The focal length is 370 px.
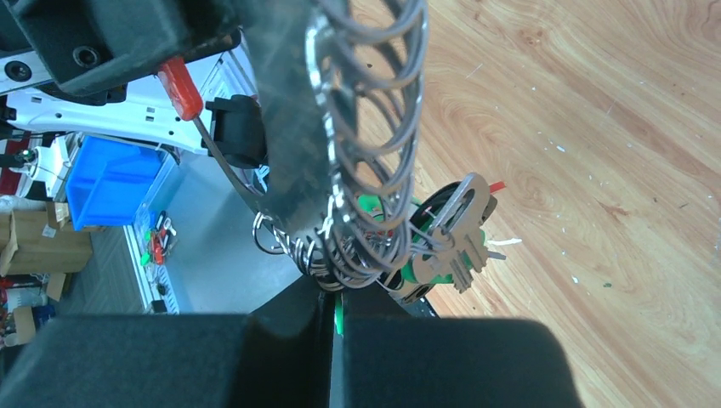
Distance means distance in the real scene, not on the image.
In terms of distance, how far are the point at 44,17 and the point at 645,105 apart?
407 millimetres

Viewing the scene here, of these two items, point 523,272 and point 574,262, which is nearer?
point 574,262

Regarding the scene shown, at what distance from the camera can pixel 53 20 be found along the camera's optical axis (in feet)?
0.332

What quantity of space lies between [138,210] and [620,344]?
3.110 feet

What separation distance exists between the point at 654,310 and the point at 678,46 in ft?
0.740

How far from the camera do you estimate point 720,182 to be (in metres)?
0.287

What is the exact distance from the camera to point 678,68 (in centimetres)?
30.9

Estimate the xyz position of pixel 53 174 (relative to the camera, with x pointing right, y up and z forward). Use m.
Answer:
(-0.989, 0.089, 1.181)

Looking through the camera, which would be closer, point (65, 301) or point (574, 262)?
point (574, 262)

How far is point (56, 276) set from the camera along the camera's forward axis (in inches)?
131.67

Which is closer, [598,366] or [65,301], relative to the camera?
[598,366]

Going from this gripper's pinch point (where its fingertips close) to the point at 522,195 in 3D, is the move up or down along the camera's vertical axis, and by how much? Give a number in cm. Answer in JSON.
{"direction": "up", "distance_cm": 2.6}

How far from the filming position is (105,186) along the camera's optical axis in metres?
0.794

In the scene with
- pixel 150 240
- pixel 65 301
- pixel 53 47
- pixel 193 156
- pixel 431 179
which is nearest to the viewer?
pixel 53 47

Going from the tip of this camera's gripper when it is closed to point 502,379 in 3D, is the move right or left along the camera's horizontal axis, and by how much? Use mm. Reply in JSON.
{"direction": "right", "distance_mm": 18}

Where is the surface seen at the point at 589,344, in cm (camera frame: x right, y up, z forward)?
(20.9, -12.9, 32.6)

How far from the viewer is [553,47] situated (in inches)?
14.54

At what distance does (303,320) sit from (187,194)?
30.29 inches

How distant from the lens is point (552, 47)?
1.212ft

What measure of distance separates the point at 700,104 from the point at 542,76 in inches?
5.01

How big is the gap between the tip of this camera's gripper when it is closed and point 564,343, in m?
0.296

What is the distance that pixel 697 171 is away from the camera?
0.295 metres

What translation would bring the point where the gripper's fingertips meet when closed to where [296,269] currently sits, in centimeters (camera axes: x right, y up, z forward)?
(-8.5, -8.3, 40.1)

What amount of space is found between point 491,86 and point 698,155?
0.629ft

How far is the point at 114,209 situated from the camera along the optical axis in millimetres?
841

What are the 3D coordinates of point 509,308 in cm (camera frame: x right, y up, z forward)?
(15.5, -10.9, 36.9)

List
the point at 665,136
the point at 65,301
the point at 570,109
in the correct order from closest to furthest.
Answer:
the point at 665,136 → the point at 570,109 → the point at 65,301
